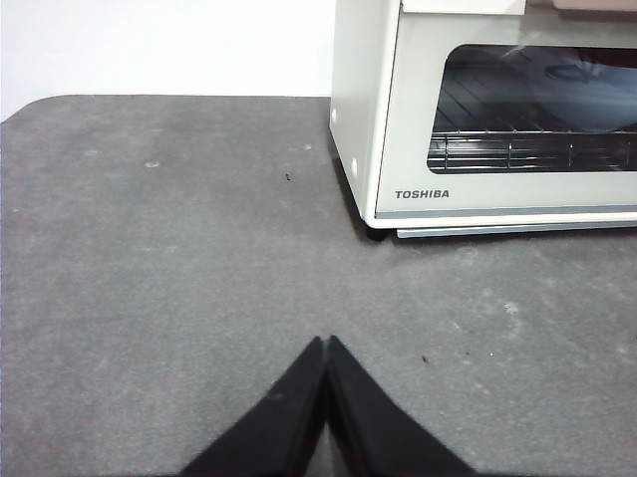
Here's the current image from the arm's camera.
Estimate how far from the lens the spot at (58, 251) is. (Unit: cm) 35.1 cm or so.
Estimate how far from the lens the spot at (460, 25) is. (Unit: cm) 27.0 cm or so.
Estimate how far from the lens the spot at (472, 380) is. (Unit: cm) 26.3 cm or so.
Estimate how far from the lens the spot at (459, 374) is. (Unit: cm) 26.6 cm or so.
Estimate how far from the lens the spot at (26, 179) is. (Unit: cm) 44.6 cm or so.
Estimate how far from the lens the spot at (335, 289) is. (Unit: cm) 32.5 cm or so.
